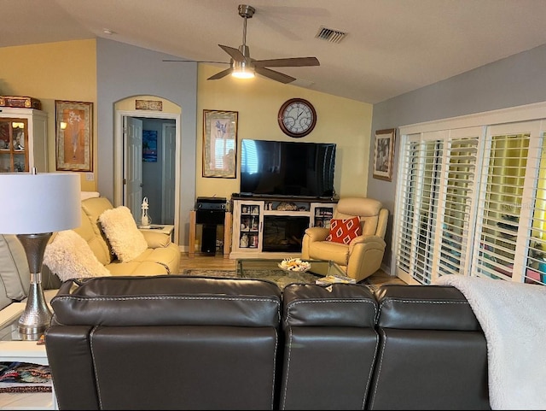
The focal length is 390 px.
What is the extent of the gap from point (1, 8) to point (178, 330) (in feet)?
14.7

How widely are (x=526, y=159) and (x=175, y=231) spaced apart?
4570 millimetres

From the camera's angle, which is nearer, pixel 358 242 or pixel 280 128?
pixel 358 242

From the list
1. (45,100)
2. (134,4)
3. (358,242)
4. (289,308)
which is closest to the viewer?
(289,308)

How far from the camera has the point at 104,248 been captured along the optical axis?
3.49m

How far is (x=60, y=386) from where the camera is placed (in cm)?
123

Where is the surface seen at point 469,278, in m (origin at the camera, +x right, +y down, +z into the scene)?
(0.71, 0.27, 1.42)

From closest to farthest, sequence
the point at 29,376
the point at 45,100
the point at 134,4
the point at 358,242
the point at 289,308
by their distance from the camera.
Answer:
1. the point at 289,308
2. the point at 29,376
3. the point at 134,4
4. the point at 358,242
5. the point at 45,100

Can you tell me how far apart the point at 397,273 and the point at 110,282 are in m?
4.37

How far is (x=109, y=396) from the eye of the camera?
1216mm

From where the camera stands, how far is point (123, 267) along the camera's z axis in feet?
11.1

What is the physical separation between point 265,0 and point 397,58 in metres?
1.41

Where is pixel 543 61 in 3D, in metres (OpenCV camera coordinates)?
(1.85, -0.98, 2.67)

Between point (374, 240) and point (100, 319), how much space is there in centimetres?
381

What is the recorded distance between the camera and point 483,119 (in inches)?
132

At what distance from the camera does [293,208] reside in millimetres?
5801

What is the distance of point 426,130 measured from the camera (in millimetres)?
4359

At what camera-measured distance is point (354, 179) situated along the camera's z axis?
629 cm

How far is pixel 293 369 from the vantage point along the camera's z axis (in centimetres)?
122

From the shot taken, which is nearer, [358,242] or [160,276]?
[160,276]

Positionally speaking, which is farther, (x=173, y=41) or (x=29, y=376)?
(x=173, y=41)

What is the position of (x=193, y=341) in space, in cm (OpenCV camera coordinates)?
(-24, 41, 117)

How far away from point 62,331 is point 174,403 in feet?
1.33
